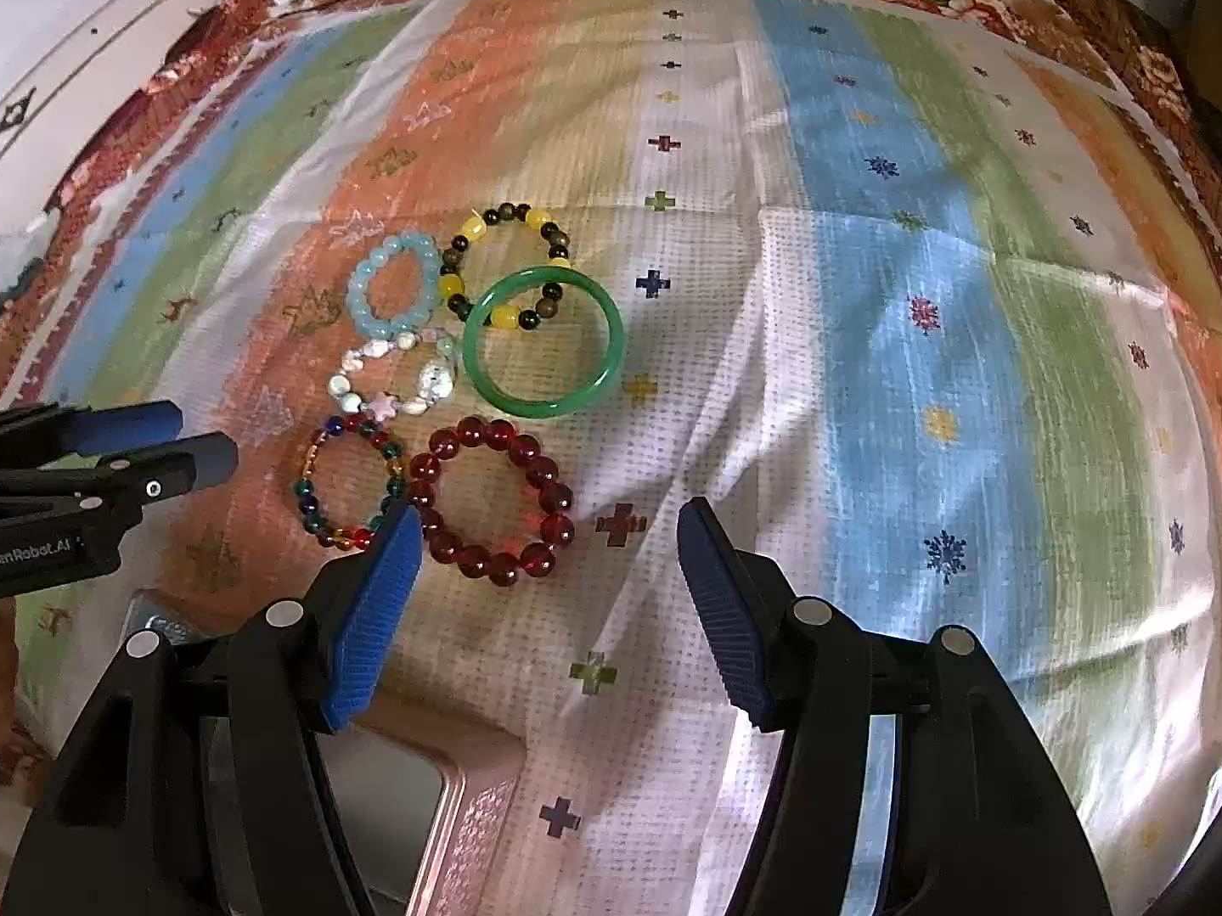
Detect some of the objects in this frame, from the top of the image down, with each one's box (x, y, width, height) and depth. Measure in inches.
1. multicolored bead bracelet: [437, 202, 135, 128]; 10.3 in
2. light blue bead bracelet: [346, 231, 94, 109]; 11.2 in
3. green jade bangle: [461, 265, 165, 154]; 9.7 in
4. multicolored bead bracelet: [327, 328, 128, 96]; 9.2 in
5. multicolored bead bracelet: [292, 414, 116, 135]; 8.1 in
6. red bead bracelet: [407, 416, 168, 171]; 7.4 in

